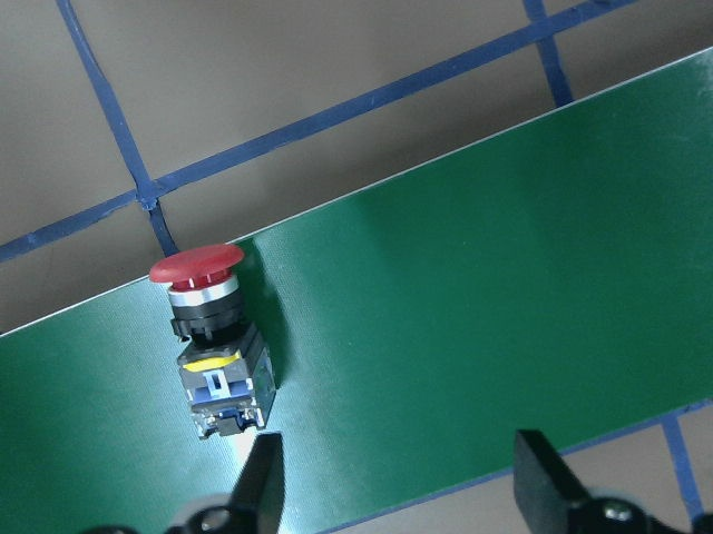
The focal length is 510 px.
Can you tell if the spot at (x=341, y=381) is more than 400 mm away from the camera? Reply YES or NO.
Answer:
NO
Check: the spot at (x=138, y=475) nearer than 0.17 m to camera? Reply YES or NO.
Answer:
NO
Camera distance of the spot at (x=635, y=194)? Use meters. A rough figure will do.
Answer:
0.23 m
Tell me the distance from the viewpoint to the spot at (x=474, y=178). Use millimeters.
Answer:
228 mm
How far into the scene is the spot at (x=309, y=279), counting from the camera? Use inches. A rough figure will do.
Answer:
9 in
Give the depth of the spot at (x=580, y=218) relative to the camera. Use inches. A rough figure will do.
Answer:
9 in
